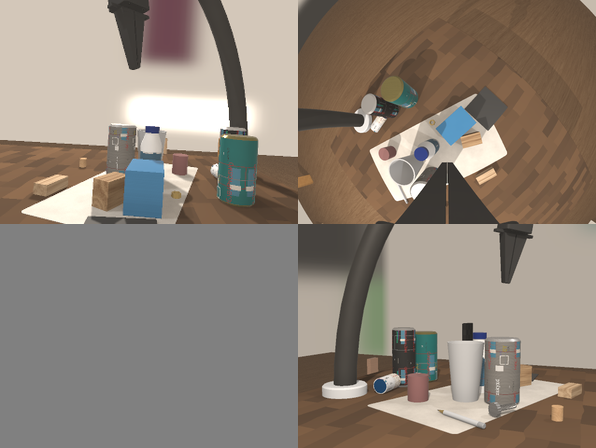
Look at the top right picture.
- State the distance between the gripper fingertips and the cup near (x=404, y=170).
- Roughly 24.7 cm.
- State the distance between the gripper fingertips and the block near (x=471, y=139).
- Roughly 19.5 cm.
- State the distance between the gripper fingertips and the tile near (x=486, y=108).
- Roughly 27.1 cm.
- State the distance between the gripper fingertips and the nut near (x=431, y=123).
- Roughly 24.3 cm.
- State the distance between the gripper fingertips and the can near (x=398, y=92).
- Roughly 20.9 cm.
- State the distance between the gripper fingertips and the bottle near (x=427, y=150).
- Roughly 12.7 cm.
